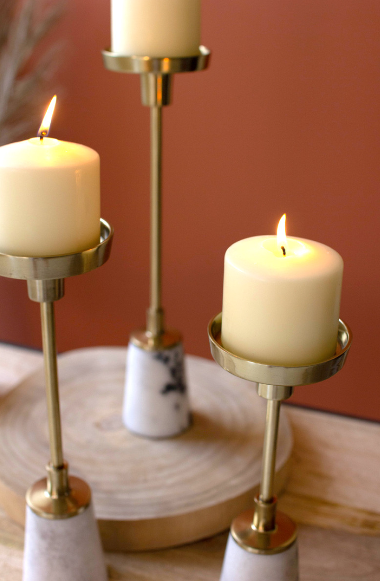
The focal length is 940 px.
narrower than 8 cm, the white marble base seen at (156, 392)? yes
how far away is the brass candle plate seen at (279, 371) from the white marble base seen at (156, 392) 30.4 cm
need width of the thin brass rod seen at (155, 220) 0.9 cm
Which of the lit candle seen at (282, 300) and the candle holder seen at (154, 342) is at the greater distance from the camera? the candle holder
